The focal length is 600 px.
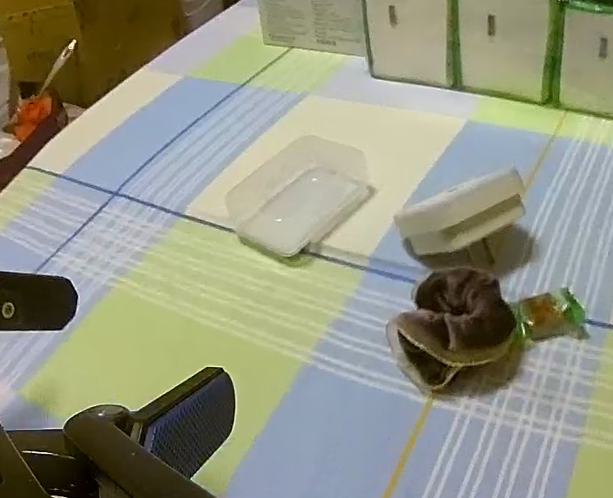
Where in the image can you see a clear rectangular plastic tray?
(298, 205)

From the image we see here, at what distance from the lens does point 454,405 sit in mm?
288

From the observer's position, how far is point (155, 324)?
1.186 feet

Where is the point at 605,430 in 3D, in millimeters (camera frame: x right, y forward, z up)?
(138, 258, -88)

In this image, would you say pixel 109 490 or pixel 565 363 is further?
pixel 565 363

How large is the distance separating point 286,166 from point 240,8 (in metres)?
0.355

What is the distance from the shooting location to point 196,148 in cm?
49.6

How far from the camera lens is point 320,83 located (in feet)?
1.785

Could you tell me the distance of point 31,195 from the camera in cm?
49.1

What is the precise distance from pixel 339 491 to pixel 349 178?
227 mm

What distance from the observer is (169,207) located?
1.456 ft

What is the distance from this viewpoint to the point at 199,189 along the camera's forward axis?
45.6 centimetres

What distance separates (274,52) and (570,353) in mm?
438

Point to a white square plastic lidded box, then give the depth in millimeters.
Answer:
(460, 214), 313 millimeters

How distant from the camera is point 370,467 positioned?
10.67 inches

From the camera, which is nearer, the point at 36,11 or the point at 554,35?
the point at 554,35

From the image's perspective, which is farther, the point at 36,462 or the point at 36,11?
the point at 36,11

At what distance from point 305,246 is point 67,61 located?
38.90 inches

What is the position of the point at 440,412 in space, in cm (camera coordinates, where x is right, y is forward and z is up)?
(6.3, 28.6, -8.0)

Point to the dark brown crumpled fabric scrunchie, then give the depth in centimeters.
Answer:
[456,337], 28.1 centimeters
